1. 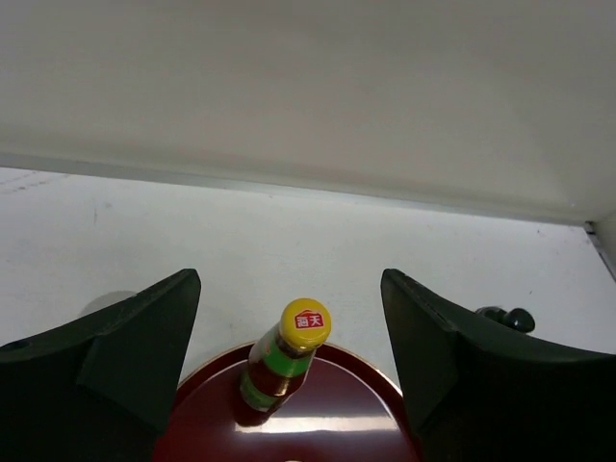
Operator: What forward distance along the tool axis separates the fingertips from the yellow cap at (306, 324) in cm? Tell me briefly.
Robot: Something like 2.7 cm.
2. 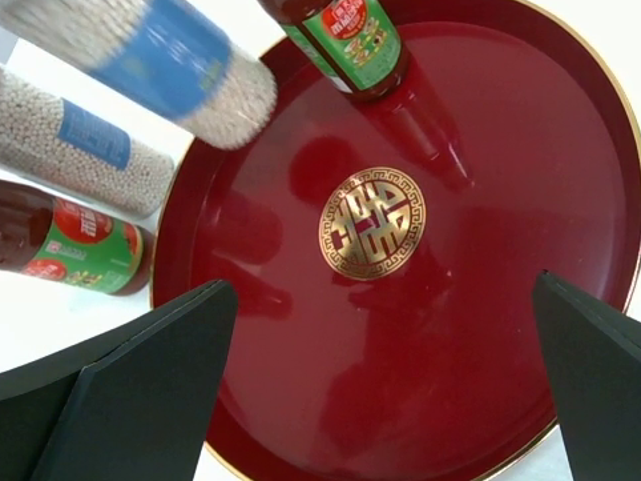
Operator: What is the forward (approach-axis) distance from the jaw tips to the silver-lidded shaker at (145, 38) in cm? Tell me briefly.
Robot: Roughly 12.7 cm ahead of the tips.
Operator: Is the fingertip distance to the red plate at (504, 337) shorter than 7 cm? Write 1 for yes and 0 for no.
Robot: 0
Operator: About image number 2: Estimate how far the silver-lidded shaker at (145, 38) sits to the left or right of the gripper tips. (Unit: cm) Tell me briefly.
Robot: Probably 10.6 cm left.
